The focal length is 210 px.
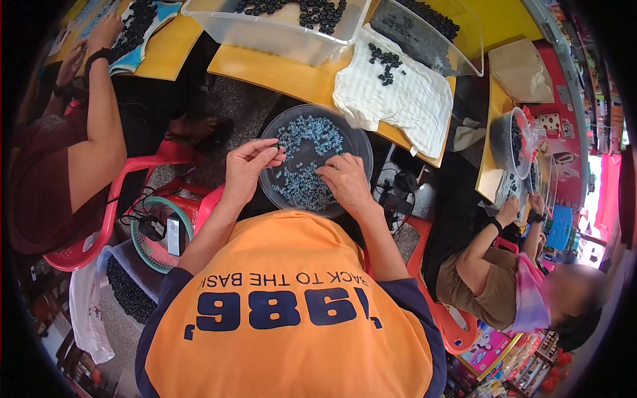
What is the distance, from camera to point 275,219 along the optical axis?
0.366 m

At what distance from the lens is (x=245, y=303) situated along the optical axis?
0.627ft

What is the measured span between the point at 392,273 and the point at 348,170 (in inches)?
9.00

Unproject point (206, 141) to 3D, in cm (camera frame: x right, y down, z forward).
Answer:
(-49.6, -23.6, 74.7)

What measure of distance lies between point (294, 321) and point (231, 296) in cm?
7.8

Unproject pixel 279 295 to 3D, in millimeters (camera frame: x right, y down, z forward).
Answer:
(-49, 113, 212)

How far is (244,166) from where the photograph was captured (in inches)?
12.30

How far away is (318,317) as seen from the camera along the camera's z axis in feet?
0.631

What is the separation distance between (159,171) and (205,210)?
66.1 centimetres

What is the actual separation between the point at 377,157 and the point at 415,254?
1.441ft

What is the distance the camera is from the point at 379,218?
0.387 meters

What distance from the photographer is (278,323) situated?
17.6 centimetres

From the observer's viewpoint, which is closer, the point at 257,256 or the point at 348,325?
the point at 348,325

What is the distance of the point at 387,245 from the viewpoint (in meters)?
0.388

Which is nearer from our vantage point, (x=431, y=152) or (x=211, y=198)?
(x=211, y=198)

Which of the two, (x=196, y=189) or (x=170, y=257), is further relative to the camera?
(x=196, y=189)

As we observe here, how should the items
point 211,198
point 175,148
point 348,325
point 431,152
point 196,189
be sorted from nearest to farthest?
point 348,325 < point 211,198 < point 431,152 < point 175,148 < point 196,189

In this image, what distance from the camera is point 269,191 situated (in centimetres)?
41.5

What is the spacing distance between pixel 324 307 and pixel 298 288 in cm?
3.8

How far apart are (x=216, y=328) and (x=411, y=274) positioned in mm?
795

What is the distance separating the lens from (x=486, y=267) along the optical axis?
0.432 meters

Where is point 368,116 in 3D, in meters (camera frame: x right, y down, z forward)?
(0.093, -0.164, 0.389)

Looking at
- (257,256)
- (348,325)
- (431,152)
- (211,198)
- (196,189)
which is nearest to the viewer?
(348,325)
